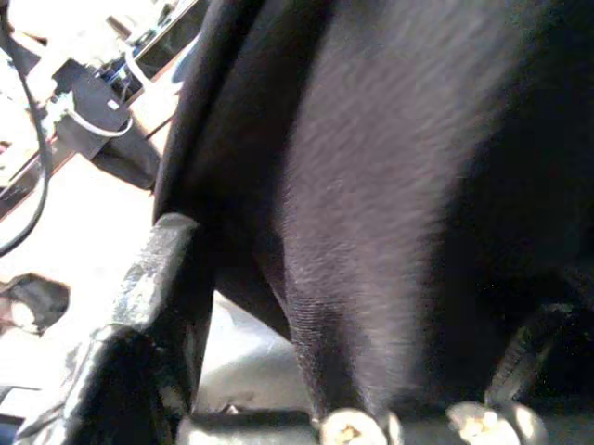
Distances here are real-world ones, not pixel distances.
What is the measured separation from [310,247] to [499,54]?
0.047 meters

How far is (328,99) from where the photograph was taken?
6.3 cm

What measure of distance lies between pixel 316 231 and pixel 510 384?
0.146ft

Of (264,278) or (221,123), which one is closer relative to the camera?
(221,123)

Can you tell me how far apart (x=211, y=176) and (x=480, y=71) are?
0.055 meters

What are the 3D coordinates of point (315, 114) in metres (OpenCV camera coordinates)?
(0.003, -0.017, 0.064)

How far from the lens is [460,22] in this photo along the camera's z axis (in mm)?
63

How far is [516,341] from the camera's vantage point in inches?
2.67

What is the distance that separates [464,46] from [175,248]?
62 millimetres

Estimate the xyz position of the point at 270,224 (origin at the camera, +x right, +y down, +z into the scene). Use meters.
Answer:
(-0.006, 0.002, 0.081)

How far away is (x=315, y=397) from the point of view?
0.082 metres

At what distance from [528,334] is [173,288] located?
6.2cm

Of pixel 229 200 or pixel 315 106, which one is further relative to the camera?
pixel 229 200

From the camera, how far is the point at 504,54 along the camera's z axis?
65 millimetres

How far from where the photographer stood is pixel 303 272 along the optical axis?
0.074 meters

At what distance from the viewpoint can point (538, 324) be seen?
0.065 m

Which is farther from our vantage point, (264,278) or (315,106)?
(264,278)

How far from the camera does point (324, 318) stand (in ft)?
0.242

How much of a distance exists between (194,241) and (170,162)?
1.7 cm

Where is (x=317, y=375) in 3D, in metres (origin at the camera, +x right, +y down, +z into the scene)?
(0.004, 0.034, 0.079)

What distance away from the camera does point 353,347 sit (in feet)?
0.232
